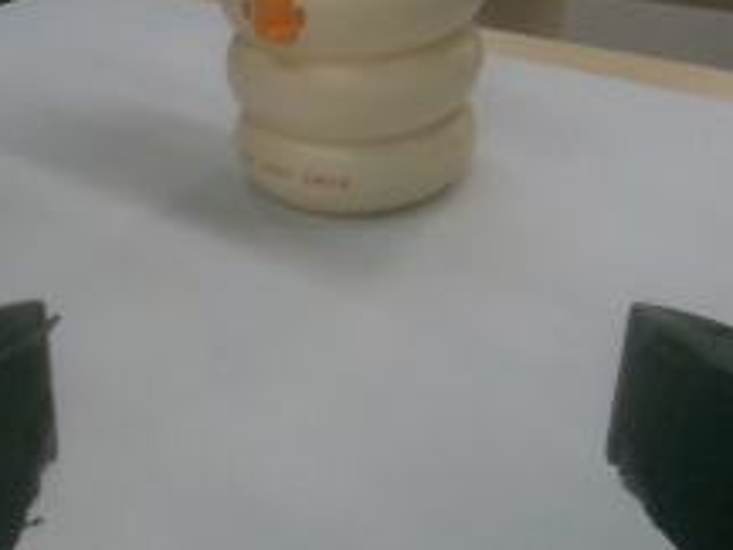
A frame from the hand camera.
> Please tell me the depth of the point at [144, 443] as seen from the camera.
The depth is 20.5 cm.
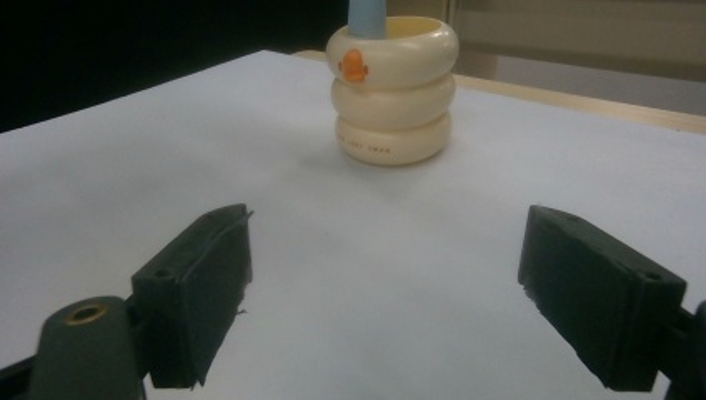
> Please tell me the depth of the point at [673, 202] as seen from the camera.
The depth is 24.4 cm.
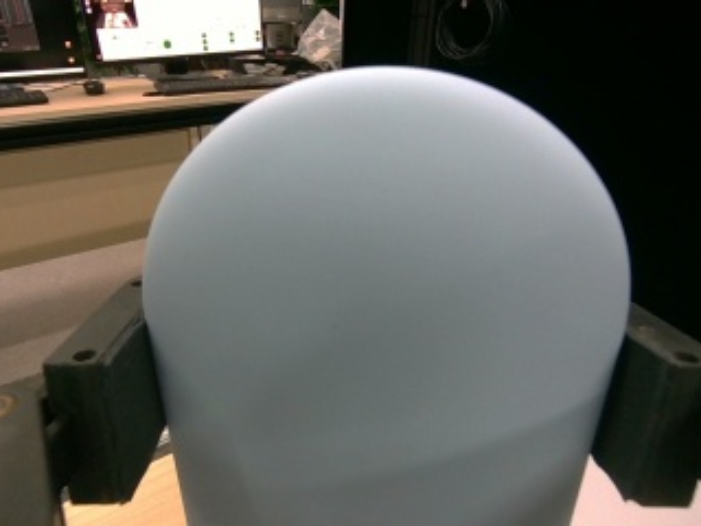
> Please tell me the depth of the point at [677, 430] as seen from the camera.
The depth is 7.3 cm.
